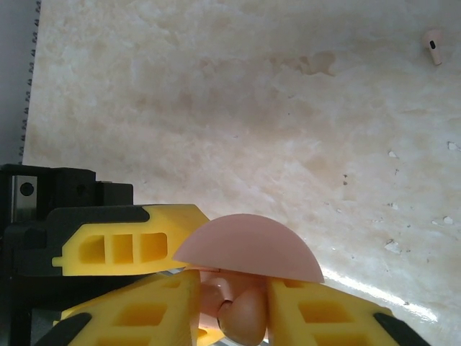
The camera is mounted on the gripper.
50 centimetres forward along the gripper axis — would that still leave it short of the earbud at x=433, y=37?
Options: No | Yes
No

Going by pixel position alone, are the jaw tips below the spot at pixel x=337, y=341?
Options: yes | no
no

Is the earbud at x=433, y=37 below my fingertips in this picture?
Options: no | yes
no

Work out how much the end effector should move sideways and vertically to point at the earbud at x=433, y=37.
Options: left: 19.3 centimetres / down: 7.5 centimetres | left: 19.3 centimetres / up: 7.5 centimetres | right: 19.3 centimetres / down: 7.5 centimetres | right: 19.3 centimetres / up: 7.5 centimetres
right: 19.3 centimetres / up: 7.5 centimetres

